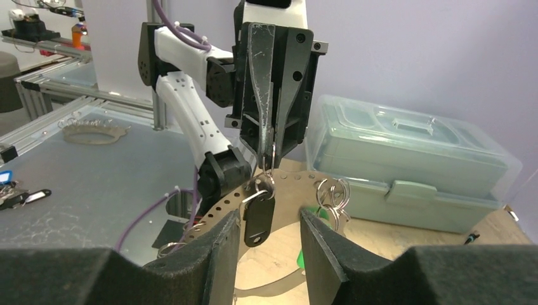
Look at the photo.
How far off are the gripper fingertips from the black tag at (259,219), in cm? The distance from the fingertips to the black tag at (259,219) is 4.4 cm.
